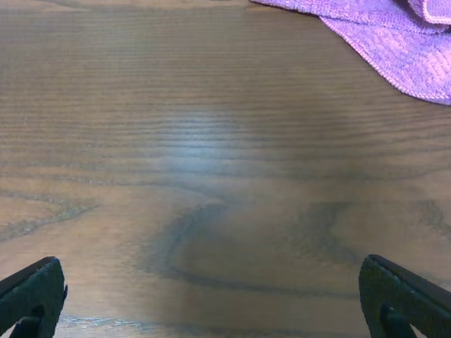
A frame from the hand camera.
How far forward of the tool tip is the purple cloth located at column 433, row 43, along the tool axis? Reply in plain English. -> 19.5 cm along the approach axis.
In the robot's wrist image, does the tool tip move up or down to aim at the purple cloth? Reply in plain English. -> It has to go up to point at the purple cloth.
How far laterally do the gripper fingers have to travel to be aligned with the purple cloth? Reply in plain English. -> 18.3 cm to the right or so.
